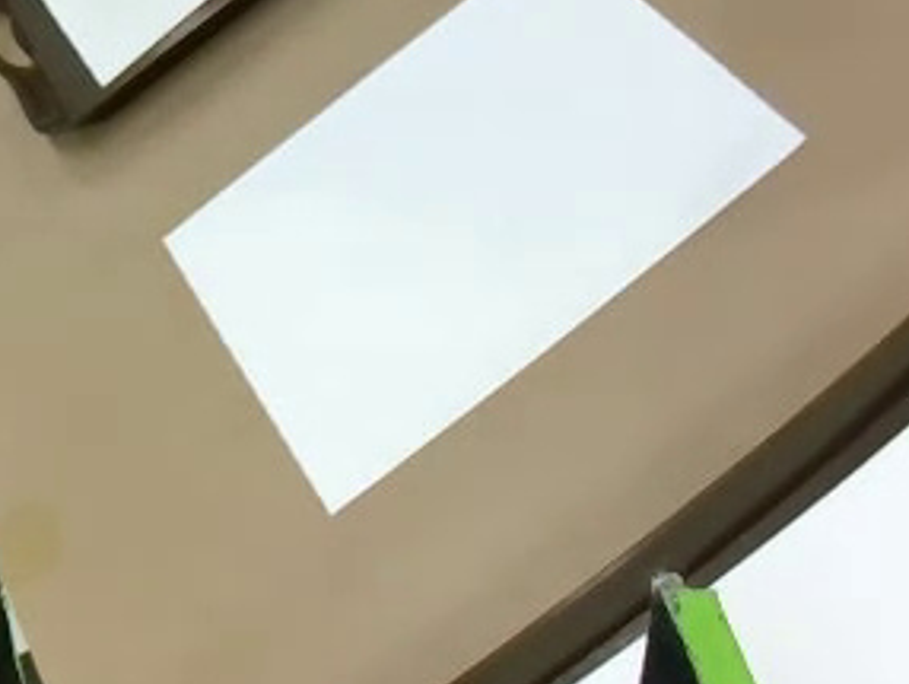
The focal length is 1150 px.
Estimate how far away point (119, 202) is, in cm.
69.8
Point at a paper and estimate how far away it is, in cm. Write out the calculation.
Pixel: (452, 217)
Opposite edges: (249, 377), (680, 36)
Apparent size = √((680 − 249)² + (377 − 36)²) = 550 px
Physical size ≈ 29.2 cm
Distance = focal length × physical size / apparent size = 1150 × 29.2 / 550 = 61.1 cm
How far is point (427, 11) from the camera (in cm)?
66.1
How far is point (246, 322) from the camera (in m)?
0.616
